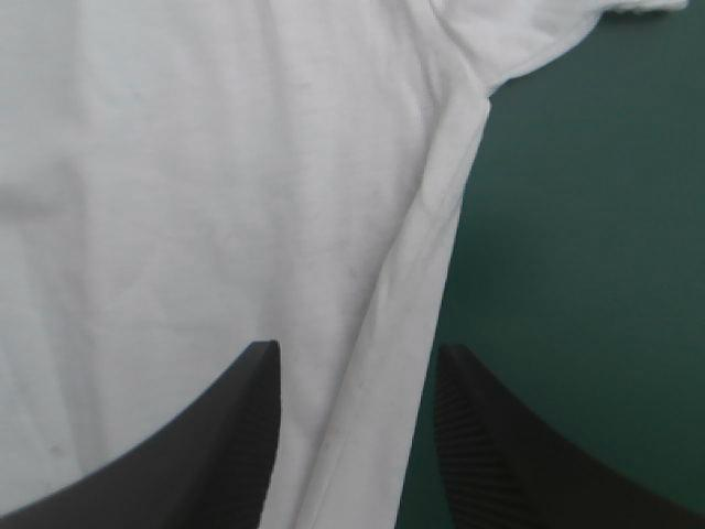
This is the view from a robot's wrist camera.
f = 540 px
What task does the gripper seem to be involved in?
It seems to be handling or folding a piece of white cloth.

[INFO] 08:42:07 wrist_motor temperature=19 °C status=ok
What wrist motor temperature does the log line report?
19 °C

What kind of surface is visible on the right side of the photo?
A plain dark green surface

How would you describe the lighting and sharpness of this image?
The lighting is dim and the image is somewhat soft and blurry.

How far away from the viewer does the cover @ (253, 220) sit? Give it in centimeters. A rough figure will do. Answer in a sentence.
From the viewpoint of this photo, the cover @ (253, 220) is 18 centimetres away.

